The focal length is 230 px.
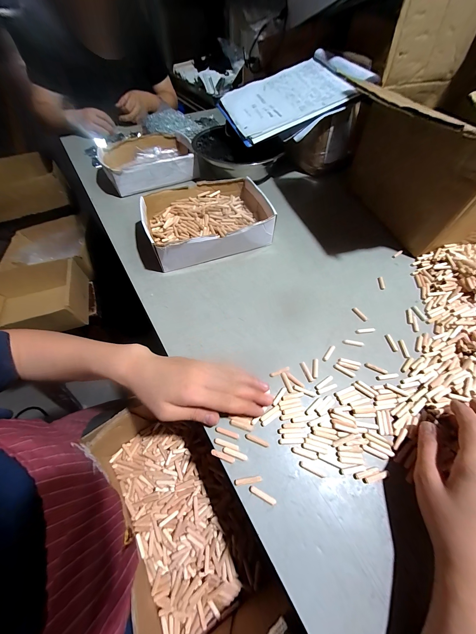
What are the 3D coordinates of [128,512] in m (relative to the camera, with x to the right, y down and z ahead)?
(-0.167, 0.297, 0.346)

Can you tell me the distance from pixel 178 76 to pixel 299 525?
1.993 metres

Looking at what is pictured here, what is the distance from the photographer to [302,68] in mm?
587

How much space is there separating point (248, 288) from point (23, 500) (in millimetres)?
365

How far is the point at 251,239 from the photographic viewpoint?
453 millimetres

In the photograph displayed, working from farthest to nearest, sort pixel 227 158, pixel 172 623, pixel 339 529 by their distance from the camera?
pixel 227 158, pixel 172 623, pixel 339 529

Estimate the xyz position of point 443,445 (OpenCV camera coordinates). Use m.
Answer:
(0.257, 0.160, 0.284)

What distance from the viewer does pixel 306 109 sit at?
523mm

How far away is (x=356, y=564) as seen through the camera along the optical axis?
225 mm

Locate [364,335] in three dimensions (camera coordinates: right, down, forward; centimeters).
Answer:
(20.7, 3.1, 37.1)

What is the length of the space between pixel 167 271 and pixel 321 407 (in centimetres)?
35.5

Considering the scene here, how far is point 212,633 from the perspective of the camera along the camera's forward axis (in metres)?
0.298

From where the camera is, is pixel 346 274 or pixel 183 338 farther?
pixel 346 274

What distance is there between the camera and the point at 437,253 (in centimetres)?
45.2

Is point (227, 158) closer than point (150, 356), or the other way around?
point (150, 356)

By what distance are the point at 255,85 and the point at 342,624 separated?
0.964 m

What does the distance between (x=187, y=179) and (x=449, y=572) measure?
0.797 metres

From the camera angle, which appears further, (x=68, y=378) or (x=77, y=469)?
(x=68, y=378)

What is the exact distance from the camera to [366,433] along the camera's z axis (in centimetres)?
29.0

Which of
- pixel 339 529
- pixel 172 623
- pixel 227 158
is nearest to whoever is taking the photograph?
pixel 339 529

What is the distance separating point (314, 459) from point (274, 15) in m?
1.245

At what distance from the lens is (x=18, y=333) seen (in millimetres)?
326

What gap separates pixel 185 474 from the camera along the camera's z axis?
14.13 inches
